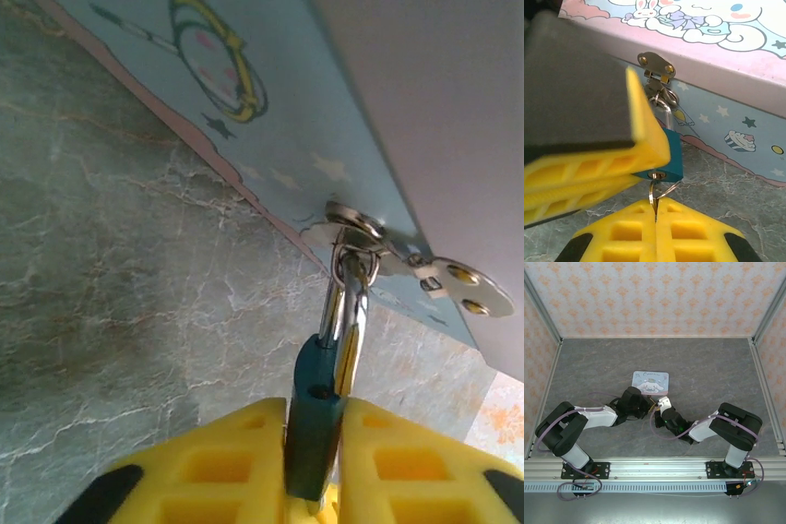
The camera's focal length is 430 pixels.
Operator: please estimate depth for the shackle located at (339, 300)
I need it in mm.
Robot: approx. 79 mm
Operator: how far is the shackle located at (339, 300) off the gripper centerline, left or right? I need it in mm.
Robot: right 5 mm
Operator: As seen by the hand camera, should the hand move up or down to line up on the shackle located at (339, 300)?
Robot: up
